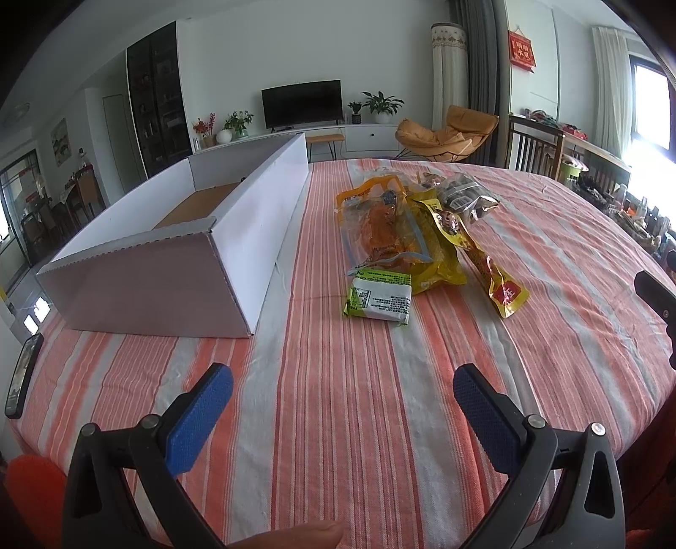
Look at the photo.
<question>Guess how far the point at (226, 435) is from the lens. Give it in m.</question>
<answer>Its depth is about 0.131 meters.</answer>
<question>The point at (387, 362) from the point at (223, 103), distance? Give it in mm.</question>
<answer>Roughly 3028 millimeters.</answer>
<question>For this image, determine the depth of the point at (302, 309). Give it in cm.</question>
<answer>It's 21.4 centimeters away.</answer>
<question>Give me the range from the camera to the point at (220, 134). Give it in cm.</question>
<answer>219.2 centimeters or so.</answer>
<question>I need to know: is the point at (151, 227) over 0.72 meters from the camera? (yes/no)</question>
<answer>No</answer>
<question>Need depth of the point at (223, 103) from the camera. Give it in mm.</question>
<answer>Looks like 2021 millimeters.</answer>
